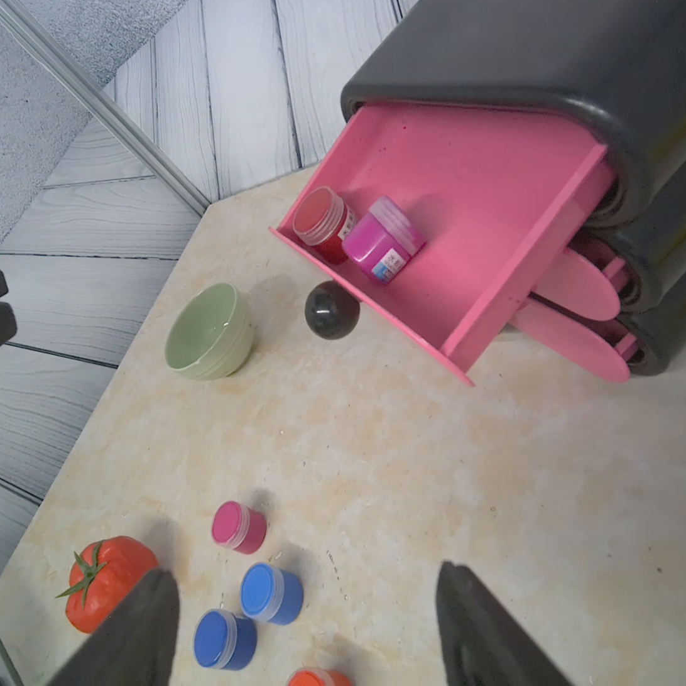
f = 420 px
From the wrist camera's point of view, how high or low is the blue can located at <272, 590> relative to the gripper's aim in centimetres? down 18.7
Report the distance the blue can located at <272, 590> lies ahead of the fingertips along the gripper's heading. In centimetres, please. 12.0
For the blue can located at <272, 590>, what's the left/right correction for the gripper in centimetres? left 2.6
